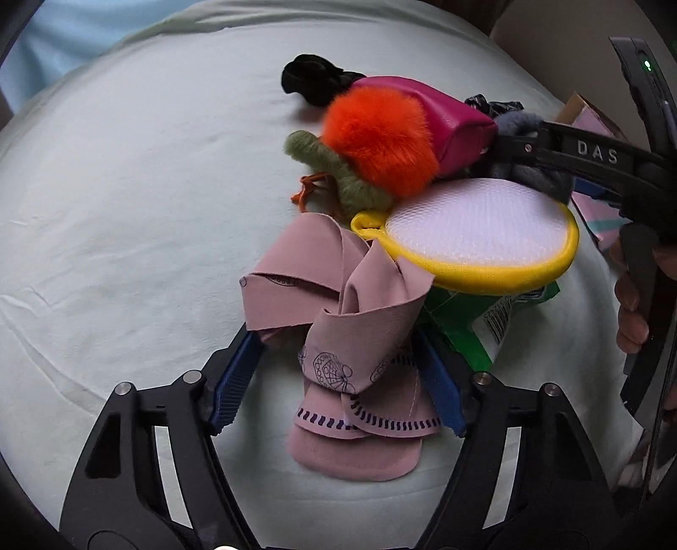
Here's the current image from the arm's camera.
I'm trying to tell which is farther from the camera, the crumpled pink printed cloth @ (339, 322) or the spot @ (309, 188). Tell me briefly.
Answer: The spot @ (309, 188) is further away.
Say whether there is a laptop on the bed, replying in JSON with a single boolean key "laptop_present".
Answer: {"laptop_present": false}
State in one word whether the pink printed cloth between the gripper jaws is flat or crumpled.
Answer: Crumpled
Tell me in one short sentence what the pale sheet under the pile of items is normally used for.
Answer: It is normally used to cover a mattress.
